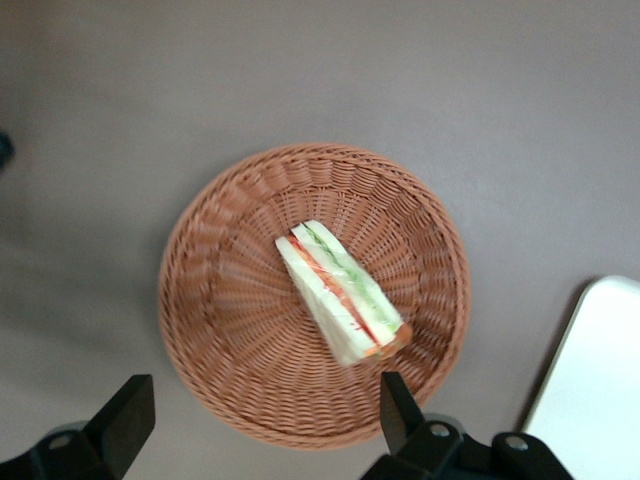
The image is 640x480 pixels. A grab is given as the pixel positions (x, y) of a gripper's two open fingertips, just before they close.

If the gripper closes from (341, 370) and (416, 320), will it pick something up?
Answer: Yes

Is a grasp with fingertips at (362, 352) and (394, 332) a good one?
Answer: No

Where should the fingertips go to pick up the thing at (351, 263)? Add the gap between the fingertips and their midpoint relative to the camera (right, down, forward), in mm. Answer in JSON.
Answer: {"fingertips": [[320, 347], [418, 303]], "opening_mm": 89, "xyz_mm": [39, 66, 321]}

